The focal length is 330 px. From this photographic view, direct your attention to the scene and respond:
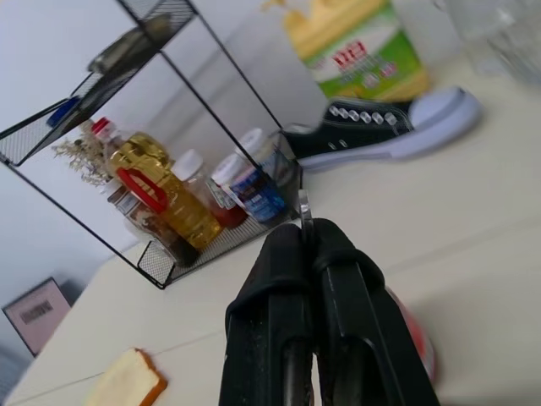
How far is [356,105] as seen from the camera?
0.460m

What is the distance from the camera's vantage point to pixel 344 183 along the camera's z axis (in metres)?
0.484

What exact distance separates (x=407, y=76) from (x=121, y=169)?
471 millimetres

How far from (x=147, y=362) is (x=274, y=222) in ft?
0.854

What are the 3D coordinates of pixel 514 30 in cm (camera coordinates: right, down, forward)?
(30.8, -21.3, 41.2)

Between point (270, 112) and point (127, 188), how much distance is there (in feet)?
0.985

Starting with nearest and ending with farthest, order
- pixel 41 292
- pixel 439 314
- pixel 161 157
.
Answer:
1. pixel 439 314
2. pixel 161 157
3. pixel 41 292

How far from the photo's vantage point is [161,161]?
572 mm

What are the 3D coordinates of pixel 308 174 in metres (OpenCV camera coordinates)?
(0.072, -0.048, 0.576)

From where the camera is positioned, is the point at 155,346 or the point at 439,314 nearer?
the point at 439,314

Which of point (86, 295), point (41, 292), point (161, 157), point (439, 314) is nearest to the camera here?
point (439, 314)

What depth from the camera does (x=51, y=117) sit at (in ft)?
1.569

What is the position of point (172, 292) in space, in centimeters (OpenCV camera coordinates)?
(-16.4, 15.6, 57.9)

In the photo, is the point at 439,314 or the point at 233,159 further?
the point at 233,159

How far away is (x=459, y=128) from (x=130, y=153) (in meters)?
0.477

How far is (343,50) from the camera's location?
1.588ft

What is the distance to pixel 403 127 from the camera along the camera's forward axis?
1.343 ft

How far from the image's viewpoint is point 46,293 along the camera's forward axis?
1.086 m

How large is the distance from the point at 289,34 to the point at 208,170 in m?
0.249

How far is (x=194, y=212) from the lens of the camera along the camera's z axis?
60.0 centimetres

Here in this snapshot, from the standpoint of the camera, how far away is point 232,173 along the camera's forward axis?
0.533 meters

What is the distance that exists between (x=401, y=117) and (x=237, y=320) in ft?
1.342

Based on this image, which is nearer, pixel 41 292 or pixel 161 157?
pixel 161 157
